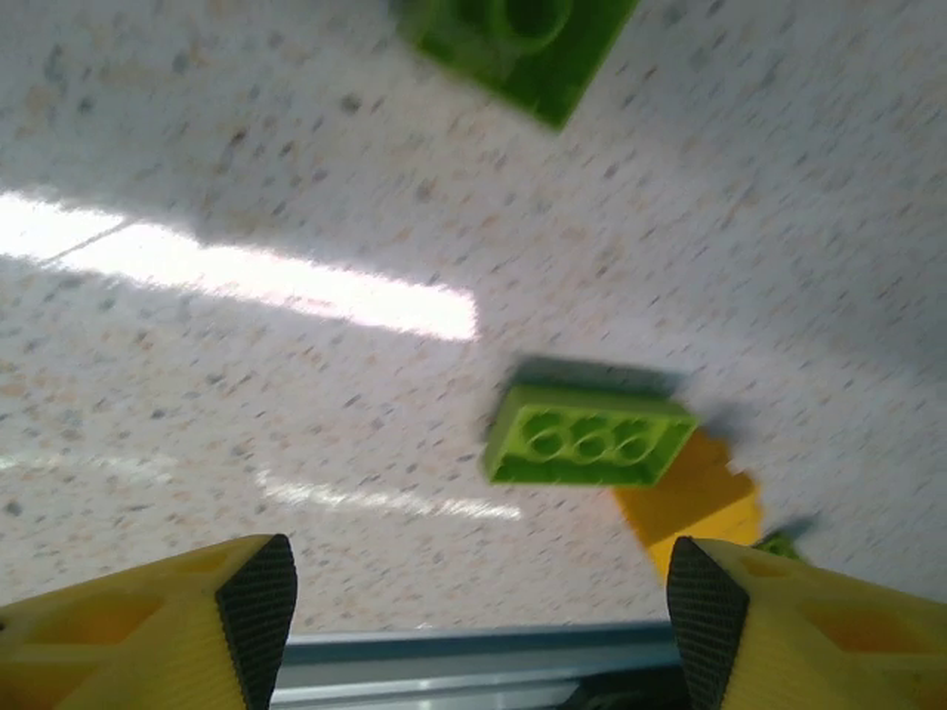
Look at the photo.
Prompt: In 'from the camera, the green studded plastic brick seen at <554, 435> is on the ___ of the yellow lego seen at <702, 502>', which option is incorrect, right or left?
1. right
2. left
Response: 1. right

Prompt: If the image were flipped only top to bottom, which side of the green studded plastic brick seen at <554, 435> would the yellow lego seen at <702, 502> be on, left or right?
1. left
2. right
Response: 2. right

